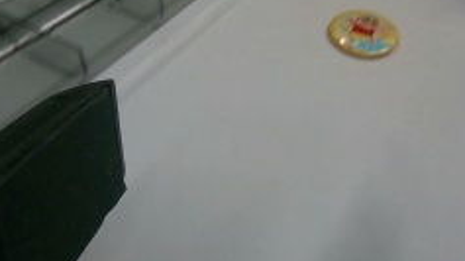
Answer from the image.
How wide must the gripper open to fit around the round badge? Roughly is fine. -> 4 cm.
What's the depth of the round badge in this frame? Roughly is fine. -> 27 cm.
